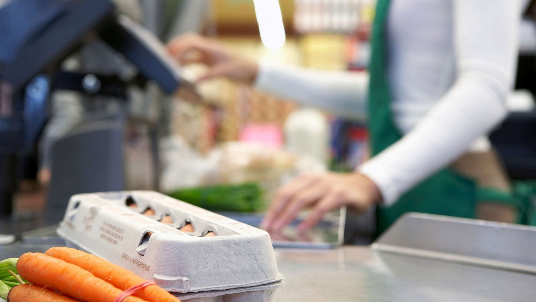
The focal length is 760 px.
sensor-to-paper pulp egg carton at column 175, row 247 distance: 79.5 cm
